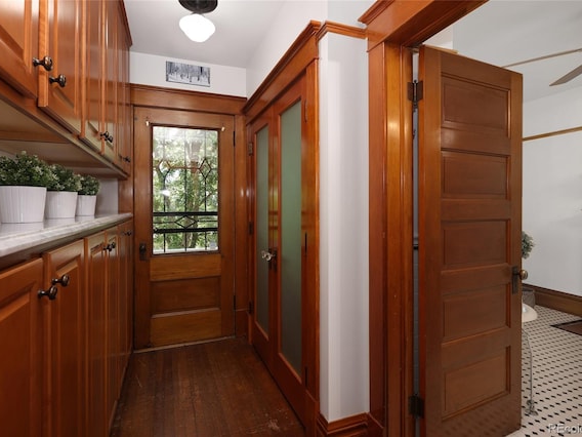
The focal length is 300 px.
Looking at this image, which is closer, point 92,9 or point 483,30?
point 92,9

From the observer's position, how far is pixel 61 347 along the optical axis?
823mm

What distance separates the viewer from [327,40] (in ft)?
5.00

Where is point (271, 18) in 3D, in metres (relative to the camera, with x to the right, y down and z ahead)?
(-0.15, -1.49, 2.25)

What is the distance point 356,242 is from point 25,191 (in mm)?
1362

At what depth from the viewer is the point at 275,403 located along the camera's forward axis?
6.68 ft

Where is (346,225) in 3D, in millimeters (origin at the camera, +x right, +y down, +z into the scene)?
(293, 35, 1590)

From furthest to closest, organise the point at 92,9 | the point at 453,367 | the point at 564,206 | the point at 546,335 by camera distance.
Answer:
1. the point at 564,206
2. the point at 546,335
3. the point at 453,367
4. the point at 92,9

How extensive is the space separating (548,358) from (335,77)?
3123 mm

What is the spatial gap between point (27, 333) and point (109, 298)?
96 centimetres

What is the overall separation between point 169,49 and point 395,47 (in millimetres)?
2115

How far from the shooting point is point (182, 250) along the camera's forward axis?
2.95m

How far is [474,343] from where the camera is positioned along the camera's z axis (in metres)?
1.67

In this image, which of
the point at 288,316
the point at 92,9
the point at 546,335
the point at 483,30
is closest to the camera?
the point at 92,9

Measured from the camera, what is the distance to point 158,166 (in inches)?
112

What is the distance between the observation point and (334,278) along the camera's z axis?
5.14 feet

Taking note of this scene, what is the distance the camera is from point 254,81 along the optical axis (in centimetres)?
275

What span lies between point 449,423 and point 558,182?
13.1ft

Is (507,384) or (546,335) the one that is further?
(546,335)

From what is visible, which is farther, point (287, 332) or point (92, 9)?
point (287, 332)

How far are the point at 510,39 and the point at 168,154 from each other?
3.26m

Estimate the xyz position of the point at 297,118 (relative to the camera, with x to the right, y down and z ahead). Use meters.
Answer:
(0.04, -0.63, 1.90)

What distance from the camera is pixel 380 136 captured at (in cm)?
149
